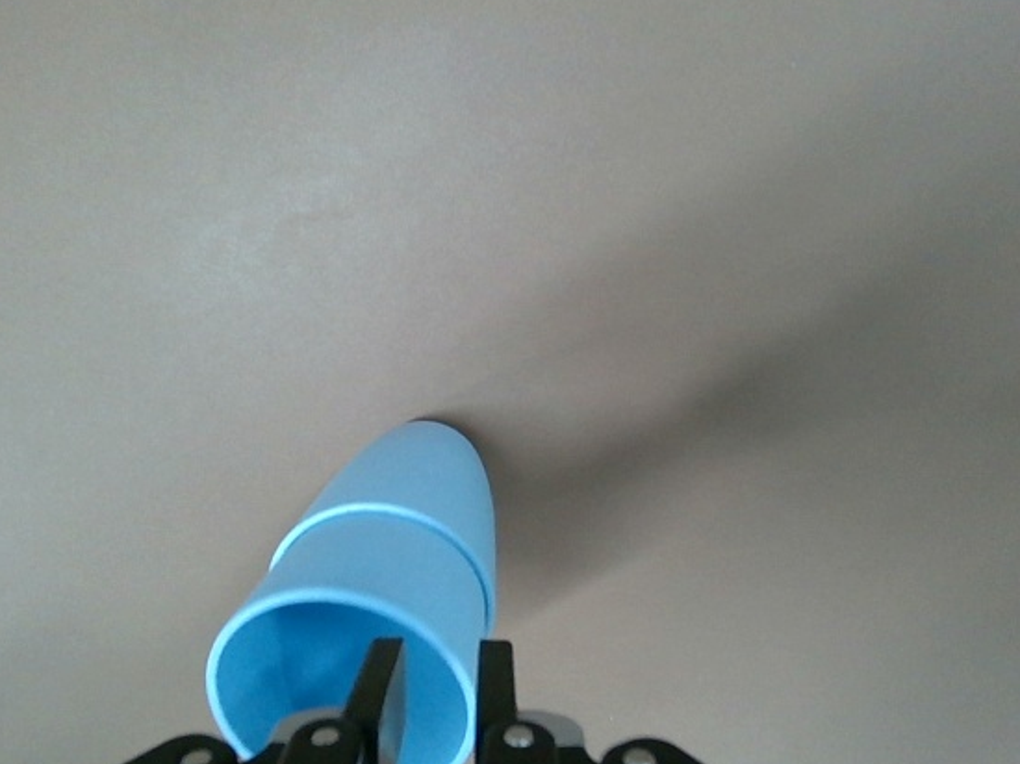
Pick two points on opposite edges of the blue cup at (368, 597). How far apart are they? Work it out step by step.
True size ≈ 6.0 cm
Endpoints: (270, 566), (487, 635)
Size in pixels = √((487 - 270)² + (635 - 566)²) = 228 px
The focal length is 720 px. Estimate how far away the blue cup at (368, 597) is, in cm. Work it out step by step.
Depth = focal length · true size / size in pixels = 720 · 6.0 / 228 = 18.9 cm
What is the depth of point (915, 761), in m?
0.37
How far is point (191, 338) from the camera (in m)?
0.34
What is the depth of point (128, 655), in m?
0.39
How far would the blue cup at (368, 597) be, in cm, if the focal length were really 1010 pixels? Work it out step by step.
Depth = focal length · true size / size in pixels = 1010 · 6.0 / 228 = 26.6 cm
